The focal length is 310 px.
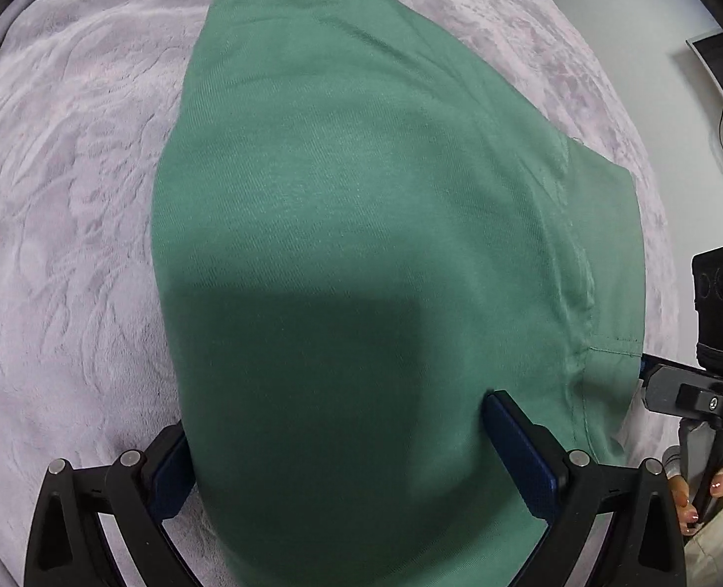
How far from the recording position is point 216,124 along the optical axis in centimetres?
7.7

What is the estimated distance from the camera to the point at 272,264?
0.249 feet

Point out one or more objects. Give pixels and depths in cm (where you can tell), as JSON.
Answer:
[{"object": "lavender bedspread", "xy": [54, 224]}, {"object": "folded green garment", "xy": [351, 242], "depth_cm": 8.1}]

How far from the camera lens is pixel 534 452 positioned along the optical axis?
69mm

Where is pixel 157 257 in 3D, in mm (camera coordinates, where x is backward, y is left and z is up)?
(-78, 61, 11)

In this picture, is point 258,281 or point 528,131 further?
point 528,131

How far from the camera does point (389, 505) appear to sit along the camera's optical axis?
0.083 meters

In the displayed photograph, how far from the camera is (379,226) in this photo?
0.084 meters

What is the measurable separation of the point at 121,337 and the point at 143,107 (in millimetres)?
105

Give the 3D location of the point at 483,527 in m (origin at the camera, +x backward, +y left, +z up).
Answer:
(-0.102, -0.057, -0.106)

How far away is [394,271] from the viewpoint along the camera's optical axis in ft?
0.280

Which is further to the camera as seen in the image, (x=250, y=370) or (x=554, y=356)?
(x=554, y=356)

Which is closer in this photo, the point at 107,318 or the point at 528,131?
the point at 107,318

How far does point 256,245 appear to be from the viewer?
7.5 centimetres

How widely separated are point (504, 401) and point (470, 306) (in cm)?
3.8

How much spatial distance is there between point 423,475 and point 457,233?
0.269 feet

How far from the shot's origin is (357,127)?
3.37 inches

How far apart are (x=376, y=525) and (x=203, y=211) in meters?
0.111
